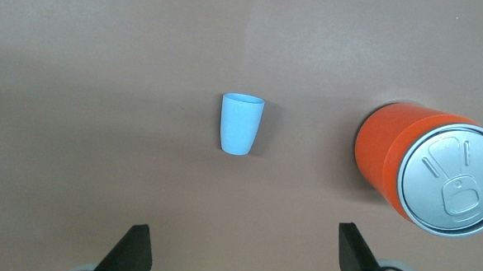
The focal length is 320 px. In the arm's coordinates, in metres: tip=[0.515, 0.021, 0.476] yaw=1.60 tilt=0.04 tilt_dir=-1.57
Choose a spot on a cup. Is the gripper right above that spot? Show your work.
Cup: pixel (243, 109)
Going straight down, the gripper lands at: (268, 114)
Gap right in the image: about -0.043 m
Gap up in the image: about 0.019 m
Image right, in the arm's axes = (cos(yaw), sin(yaw)) = (cos(1.60), sin(1.60)) = (-0.029, 1.000)
Image up, in the arm's axes = (-sin(yaw), cos(yaw)) = (-1.000, -0.029)
Move = gap right * image right + gap up * image up = -0.043 * (-0.029, 1.000) + 0.019 * (-1.000, -0.029) = (-0.018, -0.044) m
Target = tip + move = (0.515, 0.021) + (-0.018, -0.044) = (0.497, -0.023) m
Length of the move = sqrt((-0.018)^2 + (-0.044)^2) = 0.048 m
Lined up (within 0.02 m)? 0.048 >= 0.02, so no
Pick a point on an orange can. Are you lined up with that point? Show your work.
Orange can: pixel (441, 168)
Going straight down, the gripper lands at: (268, 114)
Gap right in the image: about 0.246 m
Gap up in the image: about -0.053 m
Image right, in the arm's axes = (cos(yaw), sin(yaw)) = (cos(1.60), sin(1.60)) = (-0.029, 1.000)
Image up, in the arm's axes = (-sin(yaw), cos(yaw)) = (-1.000, -0.029)
Move = gap right * image right + gap up * image up = 0.246 * (-0.029, 1.000) + (-0.053) * (-1.000, -0.029) = (0.046, 0.248) m
Target = tip + move = (0.515, 0.021) + (0.046, 0.248) = (0.561, 0.269) m
Length of the move = sqrt(0.046^2 + 0.248^2) = 0.252 m
Lined up (within 0.02 m)? 0.252 >= 0.02, so no
